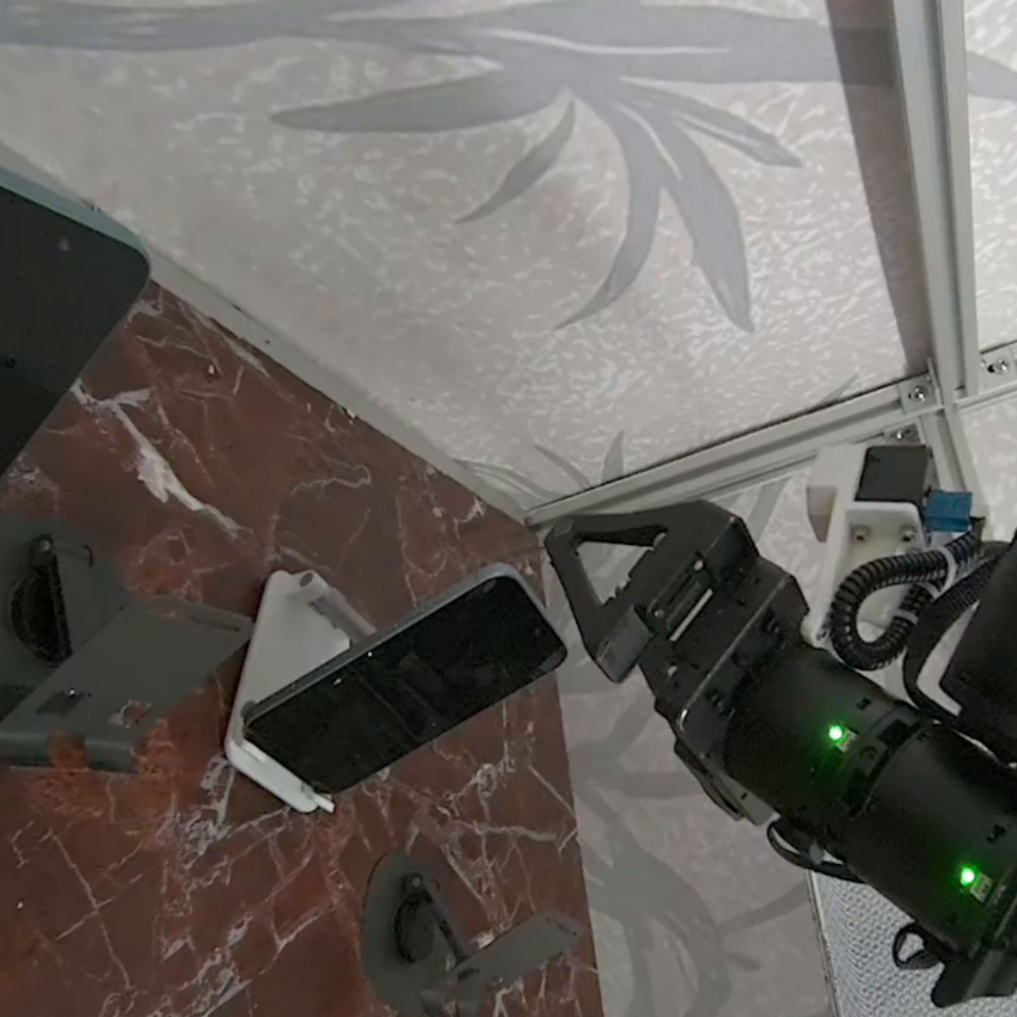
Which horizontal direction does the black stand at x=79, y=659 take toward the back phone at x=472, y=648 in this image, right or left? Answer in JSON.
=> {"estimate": "right"}
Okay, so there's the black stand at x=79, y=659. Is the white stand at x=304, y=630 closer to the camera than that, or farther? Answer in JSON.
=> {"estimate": "farther"}
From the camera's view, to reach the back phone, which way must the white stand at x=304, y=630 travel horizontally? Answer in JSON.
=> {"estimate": "right"}
